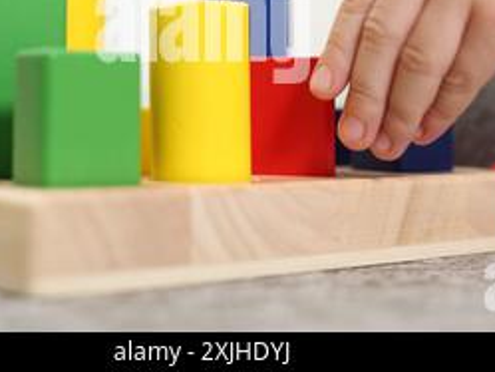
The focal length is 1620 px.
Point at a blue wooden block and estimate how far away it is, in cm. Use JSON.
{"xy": [412, 158], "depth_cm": 62.2}
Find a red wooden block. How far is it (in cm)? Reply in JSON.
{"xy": [289, 120], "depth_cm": 59.6}
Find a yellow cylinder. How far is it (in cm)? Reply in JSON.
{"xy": [201, 92], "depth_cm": 56.0}
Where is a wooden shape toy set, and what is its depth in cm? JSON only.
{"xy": [118, 160], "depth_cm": 53.1}
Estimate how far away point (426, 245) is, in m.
0.590
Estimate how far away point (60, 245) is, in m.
0.497
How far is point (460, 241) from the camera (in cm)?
60.3
